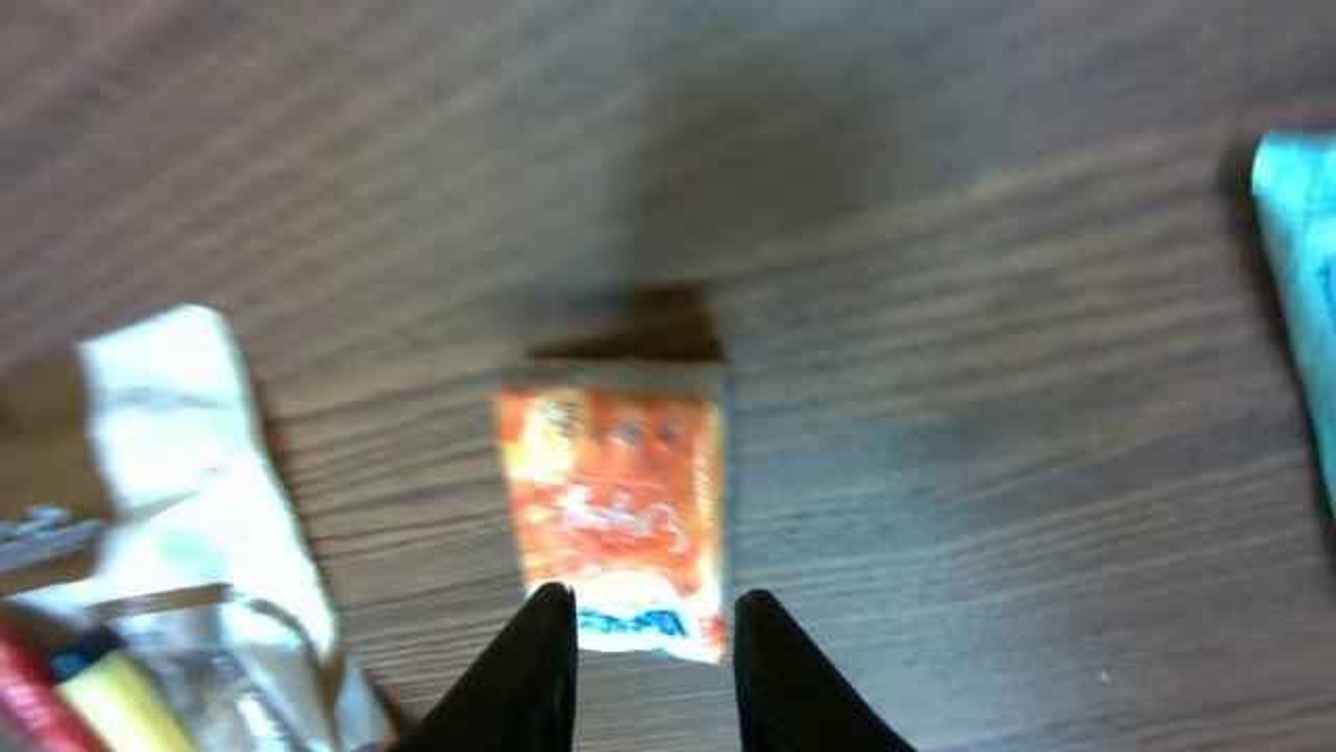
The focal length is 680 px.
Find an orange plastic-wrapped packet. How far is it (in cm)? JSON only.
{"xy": [610, 429], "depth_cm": 15.1}
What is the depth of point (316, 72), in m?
0.15
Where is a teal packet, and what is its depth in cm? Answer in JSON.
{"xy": [1297, 157], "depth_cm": 12.8}
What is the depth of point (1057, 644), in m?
0.19
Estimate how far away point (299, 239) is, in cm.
17.1
